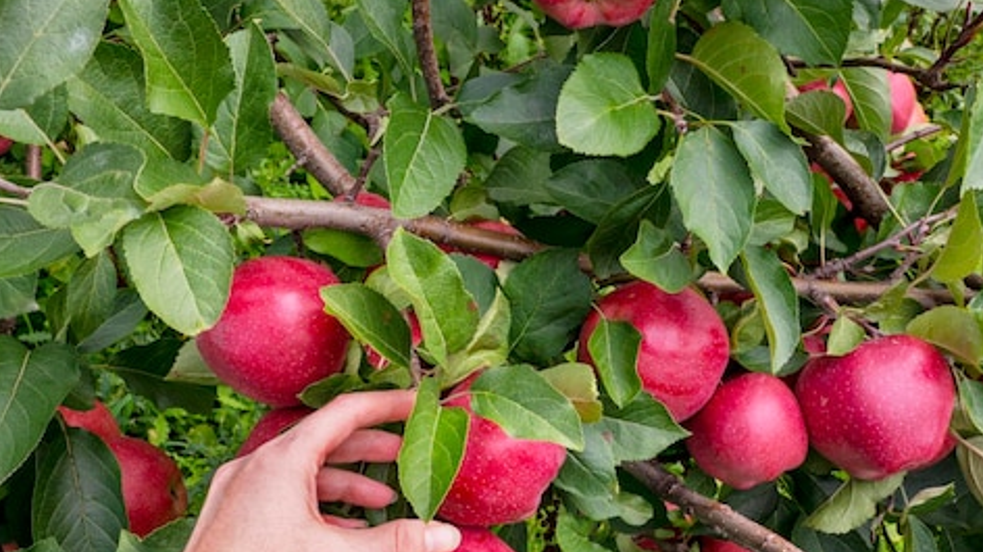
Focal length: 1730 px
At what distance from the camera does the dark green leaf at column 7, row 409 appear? roughly 90.2 cm
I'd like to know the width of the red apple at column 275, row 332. roughly 7.2 cm
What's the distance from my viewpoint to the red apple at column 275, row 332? roughly 83.5 cm
